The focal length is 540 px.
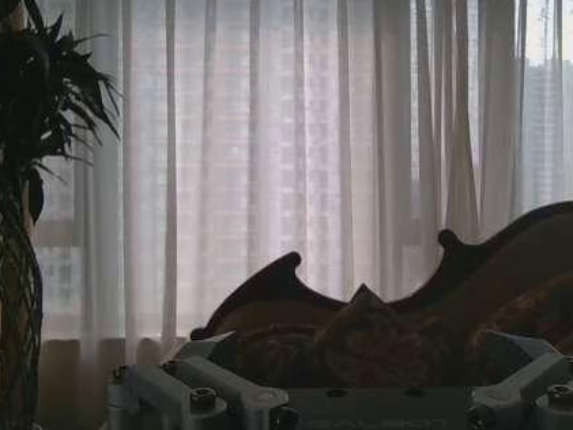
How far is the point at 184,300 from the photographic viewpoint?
7.884 ft

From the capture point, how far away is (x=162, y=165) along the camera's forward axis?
240.6cm

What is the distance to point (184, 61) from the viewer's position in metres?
2.41

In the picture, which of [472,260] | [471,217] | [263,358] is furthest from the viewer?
[471,217]

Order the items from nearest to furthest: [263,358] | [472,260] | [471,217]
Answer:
[263,358]
[472,260]
[471,217]

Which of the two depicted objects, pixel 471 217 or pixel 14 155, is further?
pixel 471 217

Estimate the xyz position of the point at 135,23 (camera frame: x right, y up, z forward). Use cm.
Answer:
(-66.0, 84.1, 241.1)

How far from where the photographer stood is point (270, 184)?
2.41 meters

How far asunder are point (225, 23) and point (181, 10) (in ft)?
0.65

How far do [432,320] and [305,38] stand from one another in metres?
1.41

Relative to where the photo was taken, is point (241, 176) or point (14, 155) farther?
point (241, 176)

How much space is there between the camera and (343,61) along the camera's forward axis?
241.9 centimetres

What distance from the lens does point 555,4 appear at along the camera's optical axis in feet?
8.05

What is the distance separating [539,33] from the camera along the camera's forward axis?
2456 mm

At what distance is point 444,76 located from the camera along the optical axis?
2426mm

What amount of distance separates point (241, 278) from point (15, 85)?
1183 millimetres

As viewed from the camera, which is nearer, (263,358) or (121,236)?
(263,358)

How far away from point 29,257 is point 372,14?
1736 mm

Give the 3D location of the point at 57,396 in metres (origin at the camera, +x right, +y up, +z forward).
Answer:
(-0.991, -0.792, 2.402)

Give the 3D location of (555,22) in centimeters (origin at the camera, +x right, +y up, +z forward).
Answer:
(129.1, 92.7, 245.4)

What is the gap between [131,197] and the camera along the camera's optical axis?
240.4cm

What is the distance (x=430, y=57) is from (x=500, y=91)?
1.214 feet

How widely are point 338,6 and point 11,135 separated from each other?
1.49m
